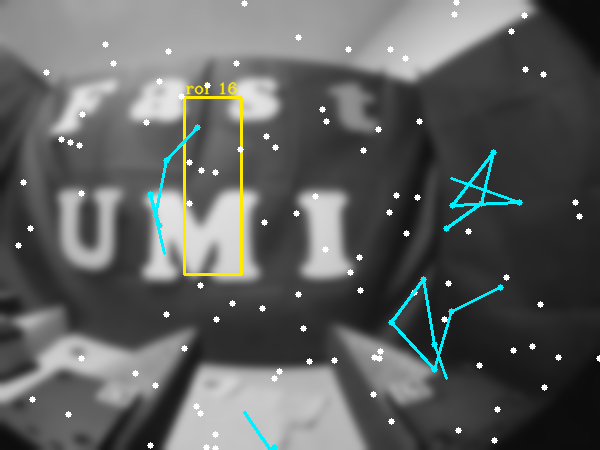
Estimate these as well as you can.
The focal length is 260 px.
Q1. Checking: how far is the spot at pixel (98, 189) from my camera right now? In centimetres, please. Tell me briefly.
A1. Somewhere near 57.7 cm.

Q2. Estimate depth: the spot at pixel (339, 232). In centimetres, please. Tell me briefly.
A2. Approximately 76.9 cm.

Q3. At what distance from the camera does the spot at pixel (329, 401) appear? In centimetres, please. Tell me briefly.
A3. It's 47.5 cm away.

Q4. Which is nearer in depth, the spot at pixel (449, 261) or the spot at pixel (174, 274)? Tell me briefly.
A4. The spot at pixel (174, 274) is closer to the camera.

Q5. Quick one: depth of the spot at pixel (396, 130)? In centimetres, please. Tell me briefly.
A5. 90.1 cm from the camera.

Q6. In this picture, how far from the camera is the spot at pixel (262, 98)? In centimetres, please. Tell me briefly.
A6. The depth is 81.8 cm.

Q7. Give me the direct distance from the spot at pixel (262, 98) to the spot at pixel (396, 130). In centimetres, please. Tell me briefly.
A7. approx 54.3 cm

